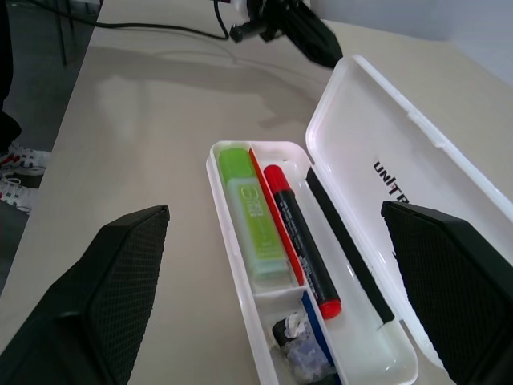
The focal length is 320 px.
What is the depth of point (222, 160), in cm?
26.1
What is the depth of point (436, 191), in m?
0.180
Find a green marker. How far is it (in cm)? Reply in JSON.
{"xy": [252, 212], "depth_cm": 22.6}
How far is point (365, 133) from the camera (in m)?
0.227
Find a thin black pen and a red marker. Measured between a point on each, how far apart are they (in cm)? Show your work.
Thin black pen: at (348, 245), depth ≈ 23.7 cm
Red marker: at (300, 241), depth ≈ 21.8 cm
Gap across the image ≈ 3.9 cm
Depth gap = 23.7 − 21.8 = 1.9 cm
Distance = √(gap across the image² + depth gap²) = √(3.9² + 1.9²) = 4.3 cm
